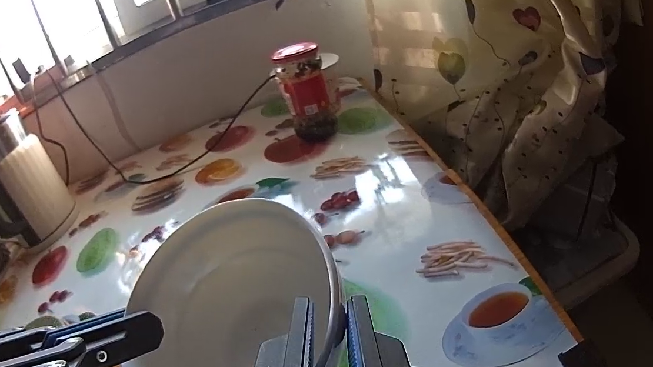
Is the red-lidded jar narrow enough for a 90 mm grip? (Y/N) Y
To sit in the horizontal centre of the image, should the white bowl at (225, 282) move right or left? right
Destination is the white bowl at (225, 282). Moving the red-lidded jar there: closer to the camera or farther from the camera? closer
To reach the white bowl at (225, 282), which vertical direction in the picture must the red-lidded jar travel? down
